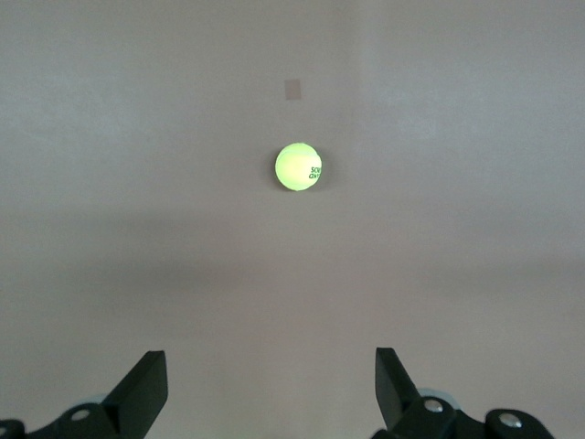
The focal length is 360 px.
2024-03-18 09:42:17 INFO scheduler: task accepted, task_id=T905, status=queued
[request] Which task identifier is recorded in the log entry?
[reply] The recorded task identifier is T905.
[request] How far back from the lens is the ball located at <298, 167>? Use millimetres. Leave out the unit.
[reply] 502
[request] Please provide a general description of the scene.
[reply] A bright yellow-green ball with dark lettering rests on a plain, pale grey surface. Two black gripper fingers extend into view from the lower left and lower right. A small, faint mark is visible on the surface beyond the ball.
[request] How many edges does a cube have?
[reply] Twelve edges
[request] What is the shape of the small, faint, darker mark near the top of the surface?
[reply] The mark is roughly square.
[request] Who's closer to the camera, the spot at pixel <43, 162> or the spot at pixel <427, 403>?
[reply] spot at pixel <427, 403>
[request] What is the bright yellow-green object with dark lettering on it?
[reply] A ball
